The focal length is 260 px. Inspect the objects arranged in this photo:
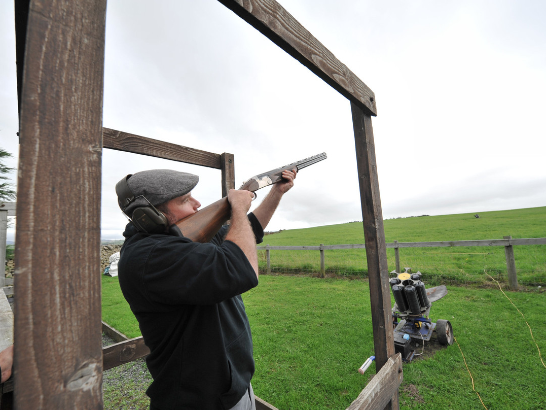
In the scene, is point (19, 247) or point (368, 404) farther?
point (368, 404)

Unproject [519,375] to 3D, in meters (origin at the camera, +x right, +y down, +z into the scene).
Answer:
(3.20, 2.21, 3.37)

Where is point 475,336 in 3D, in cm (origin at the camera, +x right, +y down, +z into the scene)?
(346, 225, 442)

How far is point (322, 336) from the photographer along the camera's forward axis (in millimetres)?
4922

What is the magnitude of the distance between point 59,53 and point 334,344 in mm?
5108

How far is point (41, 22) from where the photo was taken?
70cm

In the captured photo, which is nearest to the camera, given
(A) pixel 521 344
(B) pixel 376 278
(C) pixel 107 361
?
(B) pixel 376 278

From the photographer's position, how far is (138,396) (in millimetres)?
3535

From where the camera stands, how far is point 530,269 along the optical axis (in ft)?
25.0

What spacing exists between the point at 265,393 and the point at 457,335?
3.52 meters

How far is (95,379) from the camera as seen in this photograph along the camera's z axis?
693 millimetres

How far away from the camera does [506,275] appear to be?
7364 millimetres

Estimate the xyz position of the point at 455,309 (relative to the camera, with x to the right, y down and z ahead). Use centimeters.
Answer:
(398, 229, 566)

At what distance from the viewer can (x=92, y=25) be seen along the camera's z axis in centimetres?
81

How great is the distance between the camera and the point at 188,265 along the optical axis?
124cm

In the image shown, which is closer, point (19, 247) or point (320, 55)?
point (19, 247)

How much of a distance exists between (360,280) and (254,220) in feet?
25.3

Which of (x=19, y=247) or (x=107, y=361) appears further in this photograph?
(x=107, y=361)

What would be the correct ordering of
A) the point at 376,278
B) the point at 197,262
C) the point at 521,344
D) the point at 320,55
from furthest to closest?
the point at 521,344 > the point at 376,278 > the point at 320,55 > the point at 197,262

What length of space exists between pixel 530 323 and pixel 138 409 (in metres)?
6.44

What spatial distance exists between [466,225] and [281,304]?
932 inches

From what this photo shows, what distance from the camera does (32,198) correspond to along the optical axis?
65 cm

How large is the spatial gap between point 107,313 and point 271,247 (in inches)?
255
